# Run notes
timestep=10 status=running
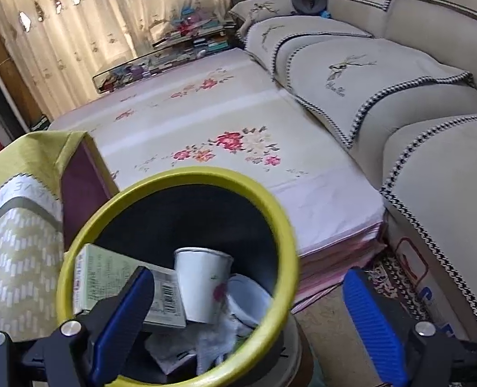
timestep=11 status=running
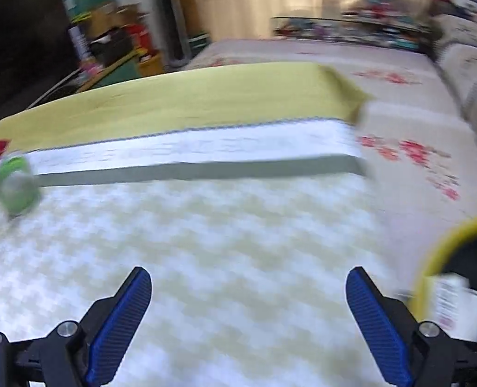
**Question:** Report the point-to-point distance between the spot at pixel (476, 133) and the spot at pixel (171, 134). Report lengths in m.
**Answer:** ~1.37 meters

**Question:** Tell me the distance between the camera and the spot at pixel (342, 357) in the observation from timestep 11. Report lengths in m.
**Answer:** ~0.13 meters

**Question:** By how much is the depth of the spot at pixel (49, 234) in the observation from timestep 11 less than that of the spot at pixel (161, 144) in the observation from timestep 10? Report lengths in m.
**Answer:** 1.07 meters

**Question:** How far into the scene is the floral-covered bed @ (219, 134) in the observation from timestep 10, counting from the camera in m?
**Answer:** ~1.24 meters

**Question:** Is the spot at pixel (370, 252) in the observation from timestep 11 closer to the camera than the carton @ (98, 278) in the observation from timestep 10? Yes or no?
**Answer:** yes

